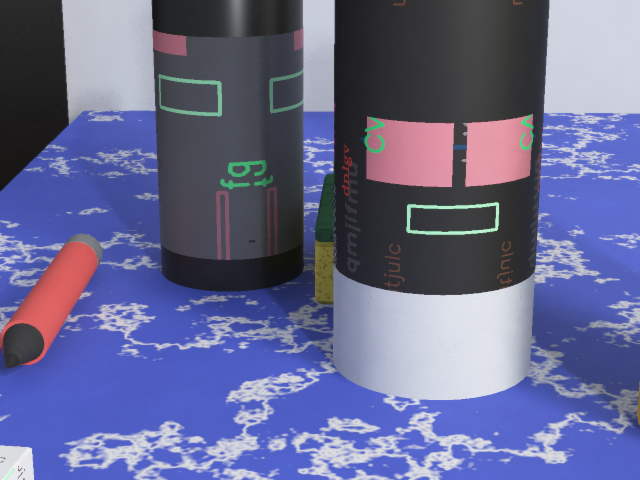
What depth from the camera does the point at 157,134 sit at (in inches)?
22.63

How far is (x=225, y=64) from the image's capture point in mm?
542

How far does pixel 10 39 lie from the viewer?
11.221 feet

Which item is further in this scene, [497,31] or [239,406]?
[239,406]

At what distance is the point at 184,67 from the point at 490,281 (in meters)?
0.177

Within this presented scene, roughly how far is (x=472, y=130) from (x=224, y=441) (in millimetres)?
134

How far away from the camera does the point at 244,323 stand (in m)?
0.533

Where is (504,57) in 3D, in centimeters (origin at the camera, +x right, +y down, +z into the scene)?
(6.2, -6.1, 42.8)

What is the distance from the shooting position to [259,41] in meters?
0.543

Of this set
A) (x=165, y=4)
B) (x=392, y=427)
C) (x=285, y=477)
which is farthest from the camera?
(x=165, y=4)

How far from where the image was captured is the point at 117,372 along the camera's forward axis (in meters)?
0.483

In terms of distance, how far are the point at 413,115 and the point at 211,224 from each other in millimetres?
159

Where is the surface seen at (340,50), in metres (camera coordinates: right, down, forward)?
(0.007, -0.067, 0.448)

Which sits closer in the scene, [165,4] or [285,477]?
[285,477]

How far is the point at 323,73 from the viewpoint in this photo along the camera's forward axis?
3.149 ft

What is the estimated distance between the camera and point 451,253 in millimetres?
443

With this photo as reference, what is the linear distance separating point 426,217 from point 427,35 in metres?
0.062

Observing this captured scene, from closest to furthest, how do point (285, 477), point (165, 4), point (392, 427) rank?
point (285, 477) → point (392, 427) → point (165, 4)

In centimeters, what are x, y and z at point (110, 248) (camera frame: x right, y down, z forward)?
(-10.4, 0.4, 63.4)

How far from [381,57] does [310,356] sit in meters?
0.129

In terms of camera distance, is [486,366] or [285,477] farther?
[486,366]

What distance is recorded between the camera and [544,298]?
0.564 m

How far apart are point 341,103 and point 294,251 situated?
0.144 metres
